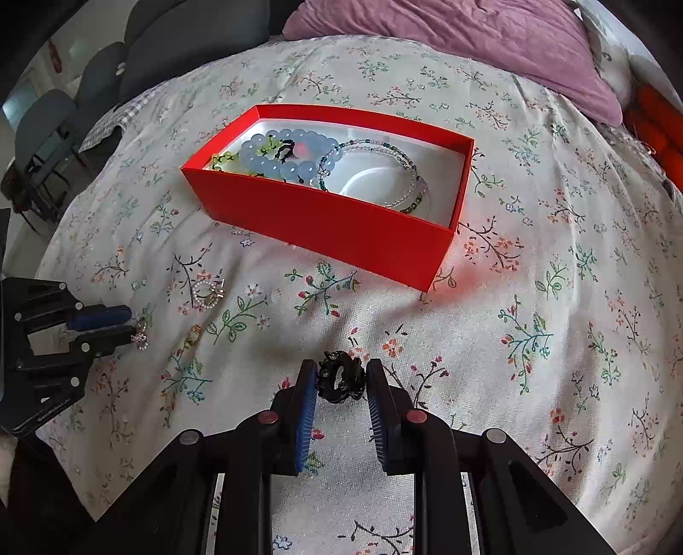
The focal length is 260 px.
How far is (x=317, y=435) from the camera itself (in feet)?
0.39

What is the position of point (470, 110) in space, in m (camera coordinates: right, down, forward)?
(0.146, -0.217, 0.217)

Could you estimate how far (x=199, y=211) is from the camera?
0.19m

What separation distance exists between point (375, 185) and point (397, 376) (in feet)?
0.36

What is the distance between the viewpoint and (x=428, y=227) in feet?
0.34

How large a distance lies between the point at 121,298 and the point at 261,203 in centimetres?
15.1

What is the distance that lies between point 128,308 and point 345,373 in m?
0.18

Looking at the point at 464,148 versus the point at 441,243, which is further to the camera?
the point at 464,148

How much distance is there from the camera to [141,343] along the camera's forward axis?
0.15m

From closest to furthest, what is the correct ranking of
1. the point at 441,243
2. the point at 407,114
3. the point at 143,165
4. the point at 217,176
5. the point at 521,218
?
the point at 441,243
the point at 217,176
the point at 521,218
the point at 407,114
the point at 143,165

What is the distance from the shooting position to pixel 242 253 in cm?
16.7

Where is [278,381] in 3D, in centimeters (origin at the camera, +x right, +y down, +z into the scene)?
(-3.5, 4.4, 13.5)

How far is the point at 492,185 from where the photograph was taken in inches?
7.11

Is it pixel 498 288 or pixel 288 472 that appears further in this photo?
pixel 498 288

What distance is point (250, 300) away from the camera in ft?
0.50

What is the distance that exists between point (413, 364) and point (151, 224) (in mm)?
242

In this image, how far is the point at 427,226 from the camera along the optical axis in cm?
10.4
